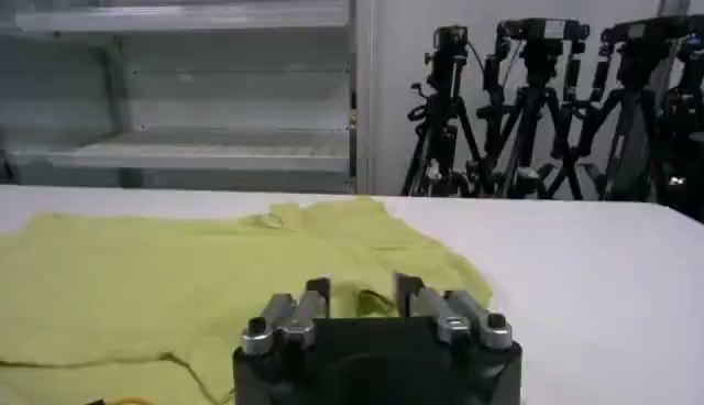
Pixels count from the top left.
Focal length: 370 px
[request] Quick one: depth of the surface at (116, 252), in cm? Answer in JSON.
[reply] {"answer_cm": 38.0}
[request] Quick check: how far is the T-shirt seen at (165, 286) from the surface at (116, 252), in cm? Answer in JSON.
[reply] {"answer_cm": 10.6}
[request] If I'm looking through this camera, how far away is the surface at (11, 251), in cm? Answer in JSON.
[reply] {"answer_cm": 38.7}
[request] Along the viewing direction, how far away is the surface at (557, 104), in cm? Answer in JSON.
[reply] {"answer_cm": 106.7}
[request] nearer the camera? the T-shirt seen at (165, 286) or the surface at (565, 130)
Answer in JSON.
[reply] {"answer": "T-shirt seen at (165, 286)"}
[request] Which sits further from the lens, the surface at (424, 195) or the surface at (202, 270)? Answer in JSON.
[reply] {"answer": "surface at (424, 195)"}
